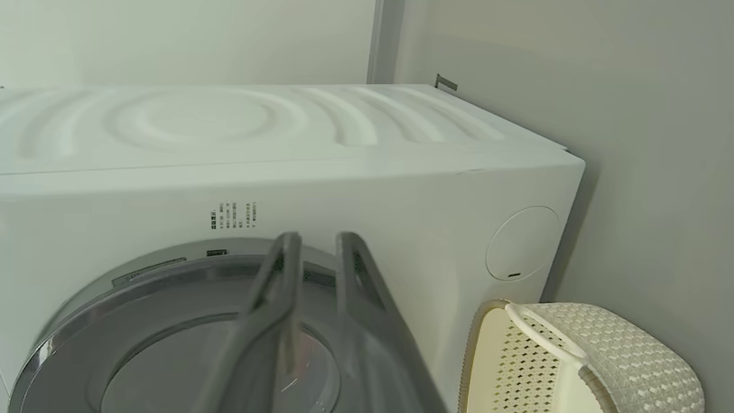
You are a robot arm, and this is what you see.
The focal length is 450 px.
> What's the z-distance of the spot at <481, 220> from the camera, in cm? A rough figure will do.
It's roughly 55 centimeters from the lens.
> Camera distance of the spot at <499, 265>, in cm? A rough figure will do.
Depth: 59 centimeters.
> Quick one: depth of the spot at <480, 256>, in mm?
573 millimeters, roughly.
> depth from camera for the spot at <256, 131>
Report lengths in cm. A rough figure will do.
55 centimeters from the camera.
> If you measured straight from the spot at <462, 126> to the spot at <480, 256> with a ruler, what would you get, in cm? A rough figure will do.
I'd say 20 centimeters.
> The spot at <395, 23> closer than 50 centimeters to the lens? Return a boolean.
False
